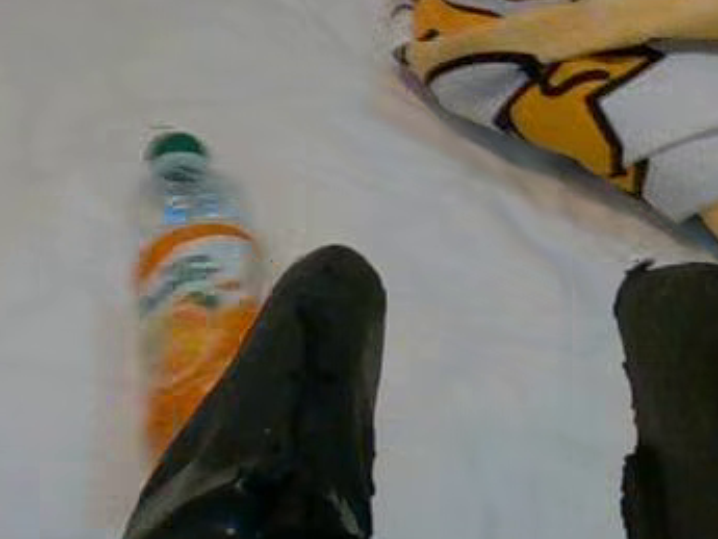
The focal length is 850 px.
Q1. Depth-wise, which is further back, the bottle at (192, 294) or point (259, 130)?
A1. point (259, 130)

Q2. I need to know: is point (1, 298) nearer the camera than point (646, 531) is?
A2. No.

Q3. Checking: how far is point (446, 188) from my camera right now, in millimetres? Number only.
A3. 426

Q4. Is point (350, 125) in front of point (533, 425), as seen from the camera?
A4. No.

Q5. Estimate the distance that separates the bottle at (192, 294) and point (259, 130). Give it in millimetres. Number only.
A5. 176

